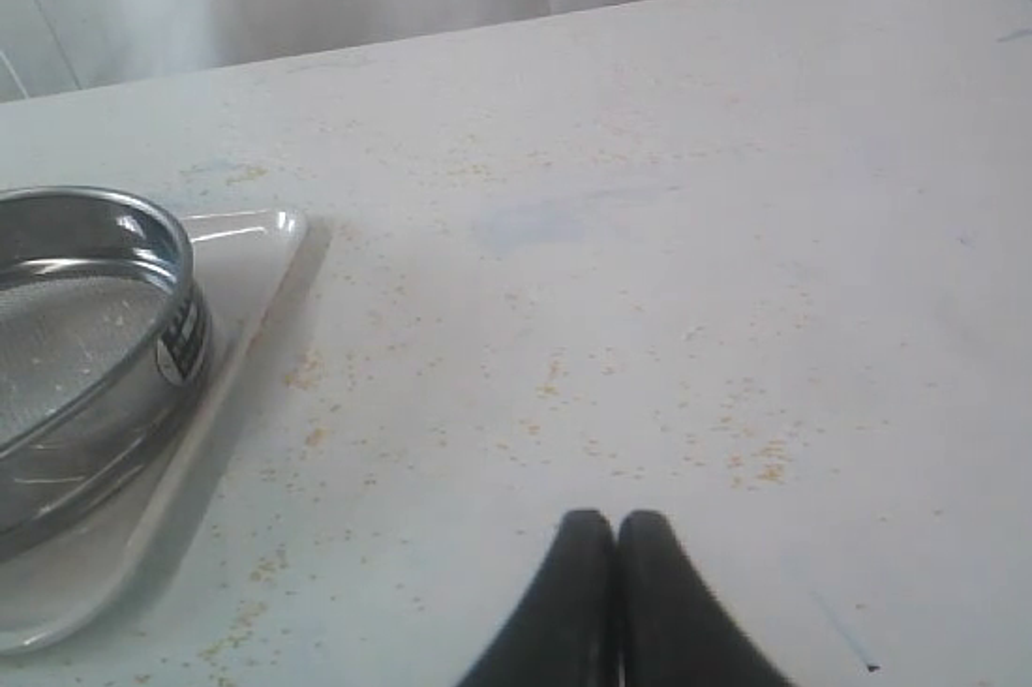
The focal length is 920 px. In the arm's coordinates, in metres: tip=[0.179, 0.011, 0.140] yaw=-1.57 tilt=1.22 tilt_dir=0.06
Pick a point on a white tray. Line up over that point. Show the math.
White tray: at (60, 582)
Going straight down, the gripper lands: below the picture
Offset right in the picture ≈ -0.209 m
Offset up in the picture ≈ 0.122 m
Picture right, in the arm's axes = (cos(yaw), sin(yaw)) = (cos(-1.57), sin(-1.57)) = (0.001, -1.000)
Picture up, in the arm's axes = (-sin(yaw), cos(yaw)) = (1.000, 0.001)
Move = offset right · picture right + offset up · picture up = -0.209 · (0.001, -1.000) + 0.122 · (1.000, 0.001) = (0.122, 0.209) m
New position = tip + move = (0.179, 0.011) + (0.122, 0.209) = (0.301, 0.220) m
Distance to move = √(0.122² + 0.209²) = 0.242 m
Already lined up (within 0.02 m)? 0.242 ≥ 0.02, so no
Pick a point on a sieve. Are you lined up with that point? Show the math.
Sieve: at (106, 327)
Going straight down, the gripper lands: below the picture
Offset right in the picture ≈ -0.249 m
Offset up in the picture ≈ 0.262 m
Picture right, in the arm's axes = (cos(yaw), sin(yaw)) = (cos(-1.57), sin(-1.57)) = (0.001, -1.000)
Picture up, in the arm's axes = (-sin(yaw), cos(yaw)) = (1.000, 0.001)
Move = offset right · picture right + offset up · picture up = -0.249 · (0.001, -1.000) + 0.262 · (1.000, 0.001) = (0.262, 0.249) m
New position = tip + move = (0.179, 0.011) + (0.262, 0.249) = (0.441, 0.260) m
Distance to move = √(0.262² + 0.249²) = 0.361 m
Lined up (within 0.02 m)? 0.361 ≥ 0.02, so no
